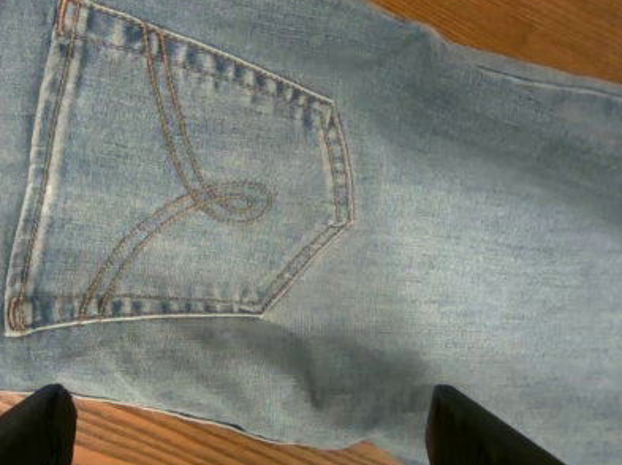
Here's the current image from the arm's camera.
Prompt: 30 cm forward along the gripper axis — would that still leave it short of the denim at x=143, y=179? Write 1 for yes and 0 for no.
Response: 0

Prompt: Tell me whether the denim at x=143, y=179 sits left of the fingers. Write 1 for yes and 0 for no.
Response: 1

